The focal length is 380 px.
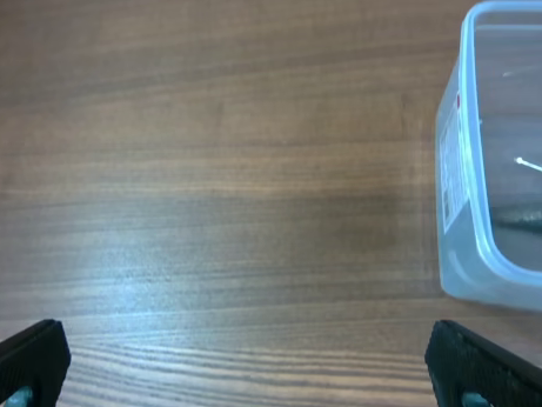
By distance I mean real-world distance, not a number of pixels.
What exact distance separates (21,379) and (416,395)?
9.56 inches

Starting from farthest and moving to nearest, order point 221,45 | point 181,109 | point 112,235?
point 221,45
point 181,109
point 112,235

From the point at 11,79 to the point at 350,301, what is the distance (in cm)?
42.4

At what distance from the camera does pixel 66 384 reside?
26.7 cm

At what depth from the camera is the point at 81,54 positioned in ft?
1.350

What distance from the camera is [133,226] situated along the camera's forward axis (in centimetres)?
31.6

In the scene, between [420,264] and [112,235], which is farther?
[112,235]

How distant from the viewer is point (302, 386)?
0.256m

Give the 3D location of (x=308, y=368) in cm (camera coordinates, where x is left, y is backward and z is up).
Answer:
(-2.5, -26.0, -11.2)

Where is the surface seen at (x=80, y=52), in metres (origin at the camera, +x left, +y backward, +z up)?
(0.213, -0.413, 0.169)

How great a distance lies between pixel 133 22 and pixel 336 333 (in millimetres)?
391

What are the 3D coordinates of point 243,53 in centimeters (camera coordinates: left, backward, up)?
(2.8, -38.8, 15.3)

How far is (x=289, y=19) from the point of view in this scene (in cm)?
40.4

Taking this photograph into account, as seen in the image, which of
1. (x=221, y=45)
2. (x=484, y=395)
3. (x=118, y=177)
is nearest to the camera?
(x=484, y=395)

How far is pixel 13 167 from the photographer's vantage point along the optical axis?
35.3 cm

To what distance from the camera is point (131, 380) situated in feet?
0.869

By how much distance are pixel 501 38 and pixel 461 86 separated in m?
0.069

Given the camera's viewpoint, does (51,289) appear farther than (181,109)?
No

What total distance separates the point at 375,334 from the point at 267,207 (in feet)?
0.407

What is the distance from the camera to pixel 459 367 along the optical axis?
8.4cm

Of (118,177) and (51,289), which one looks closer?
(51,289)

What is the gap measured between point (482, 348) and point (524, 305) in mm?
215

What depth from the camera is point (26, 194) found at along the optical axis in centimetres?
33.9
